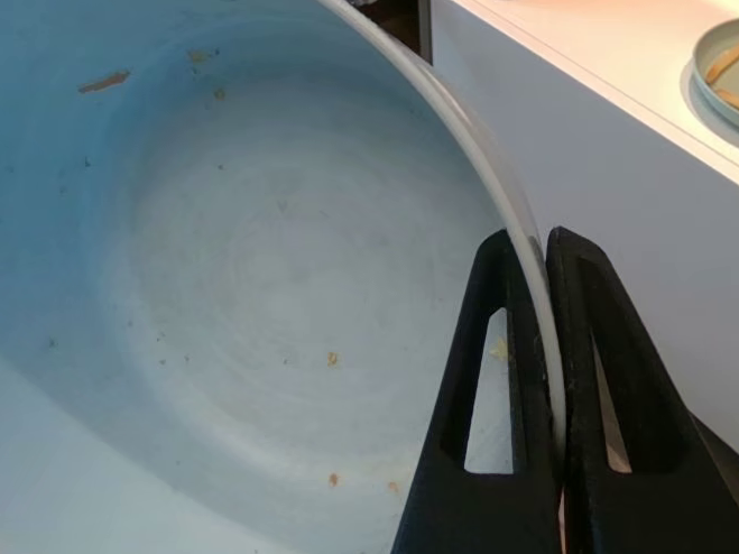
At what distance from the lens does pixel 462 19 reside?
0.751 metres

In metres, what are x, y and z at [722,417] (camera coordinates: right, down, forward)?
(0.357, 0.143, 0.689)

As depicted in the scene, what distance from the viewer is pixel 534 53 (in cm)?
67.6

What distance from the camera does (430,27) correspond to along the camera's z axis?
2.690 feet

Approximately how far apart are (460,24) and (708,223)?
343mm

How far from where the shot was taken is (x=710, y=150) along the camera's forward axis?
559 mm

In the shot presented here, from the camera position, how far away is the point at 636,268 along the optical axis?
2.285ft

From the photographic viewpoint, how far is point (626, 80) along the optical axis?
633 millimetres

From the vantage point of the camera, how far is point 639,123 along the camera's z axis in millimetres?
597

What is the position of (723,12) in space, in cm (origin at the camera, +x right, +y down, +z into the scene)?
(36.3, -27.2, 69.5)

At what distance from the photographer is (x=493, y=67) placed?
0.742 metres

